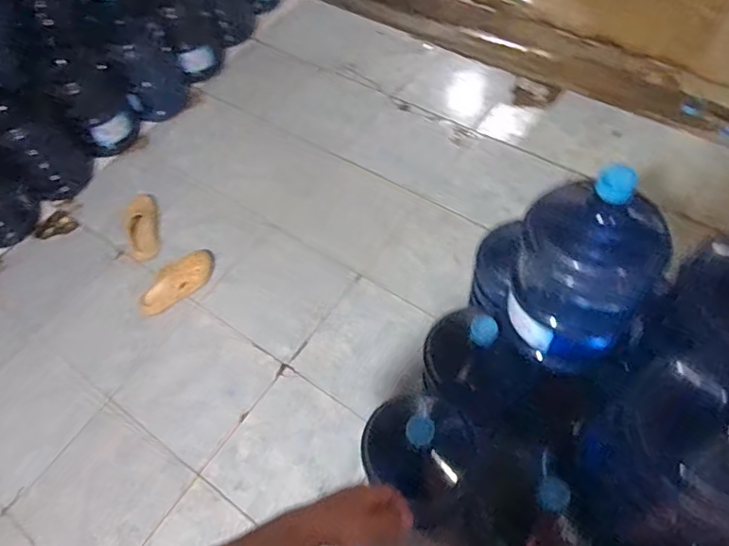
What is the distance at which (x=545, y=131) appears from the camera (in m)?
2.236

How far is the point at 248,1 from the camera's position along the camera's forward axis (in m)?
2.524

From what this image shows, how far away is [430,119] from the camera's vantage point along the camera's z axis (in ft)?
7.009

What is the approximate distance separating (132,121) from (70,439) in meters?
1.284

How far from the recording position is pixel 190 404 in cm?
159.9

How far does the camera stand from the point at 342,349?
5.402 ft

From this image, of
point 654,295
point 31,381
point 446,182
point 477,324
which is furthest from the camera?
point 446,182

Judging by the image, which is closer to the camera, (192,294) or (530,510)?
(530,510)

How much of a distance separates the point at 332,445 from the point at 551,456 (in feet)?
1.986

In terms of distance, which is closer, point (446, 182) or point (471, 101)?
point (446, 182)

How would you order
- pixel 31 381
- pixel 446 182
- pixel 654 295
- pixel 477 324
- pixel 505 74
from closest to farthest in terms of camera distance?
pixel 654 295 < pixel 477 324 < pixel 31 381 < pixel 446 182 < pixel 505 74

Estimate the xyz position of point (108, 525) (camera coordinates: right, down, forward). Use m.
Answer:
(-0.699, 0.690, 1.458)

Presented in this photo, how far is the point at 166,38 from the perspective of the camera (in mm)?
2170

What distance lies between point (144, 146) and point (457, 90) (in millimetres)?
1344

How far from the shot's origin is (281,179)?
200.6cm

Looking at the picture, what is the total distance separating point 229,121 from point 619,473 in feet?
5.795

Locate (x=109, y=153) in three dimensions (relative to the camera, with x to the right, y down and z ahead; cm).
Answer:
(-98.5, -46.1, 206.0)

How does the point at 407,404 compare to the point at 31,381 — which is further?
the point at 31,381

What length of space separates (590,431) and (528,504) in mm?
235

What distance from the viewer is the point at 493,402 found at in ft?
4.127

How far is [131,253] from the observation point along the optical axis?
187.9 centimetres

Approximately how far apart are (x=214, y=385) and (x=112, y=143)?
3.556 feet

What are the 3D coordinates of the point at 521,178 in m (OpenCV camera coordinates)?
(0.567, -0.343, 1.947)
